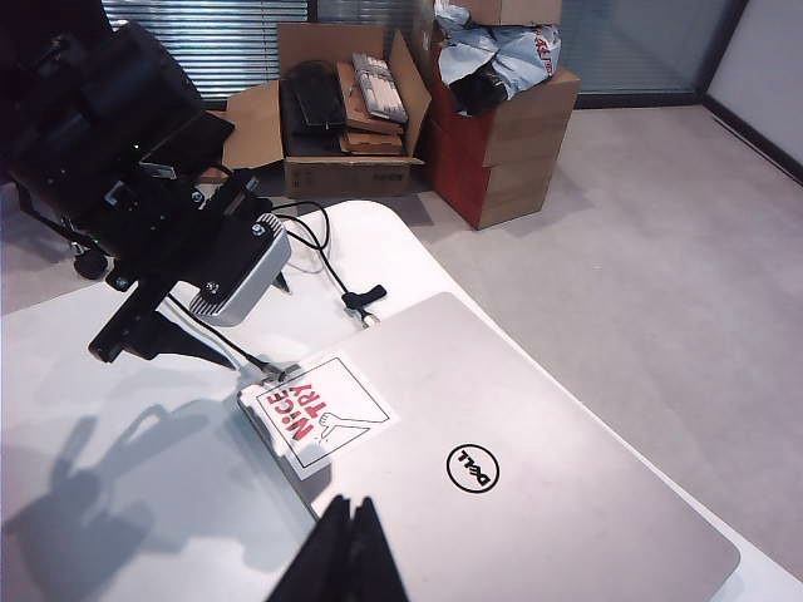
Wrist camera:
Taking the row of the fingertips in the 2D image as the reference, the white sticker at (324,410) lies above it.
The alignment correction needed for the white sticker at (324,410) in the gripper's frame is 6.4 cm to the left and 23.2 cm down.
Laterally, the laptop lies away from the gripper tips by 7.7 cm to the right.
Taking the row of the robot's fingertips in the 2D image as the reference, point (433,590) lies below it.
